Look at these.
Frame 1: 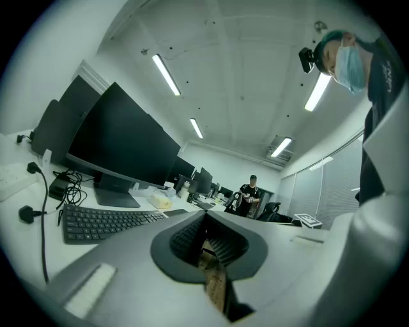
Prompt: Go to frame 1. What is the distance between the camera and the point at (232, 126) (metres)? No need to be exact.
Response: 3.6 m

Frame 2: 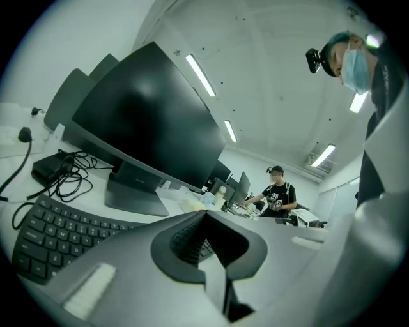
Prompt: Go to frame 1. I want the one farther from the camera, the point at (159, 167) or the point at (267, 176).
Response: the point at (267, 176)

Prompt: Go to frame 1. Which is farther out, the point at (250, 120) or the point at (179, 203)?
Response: the point at (250, 120)

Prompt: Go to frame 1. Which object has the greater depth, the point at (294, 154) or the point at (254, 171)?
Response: the point at (254, 171)

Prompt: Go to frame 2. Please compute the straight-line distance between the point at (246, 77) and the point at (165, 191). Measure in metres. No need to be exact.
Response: 3.0 m

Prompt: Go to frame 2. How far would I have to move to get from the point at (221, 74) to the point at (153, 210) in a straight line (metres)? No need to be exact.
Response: 3.2 m

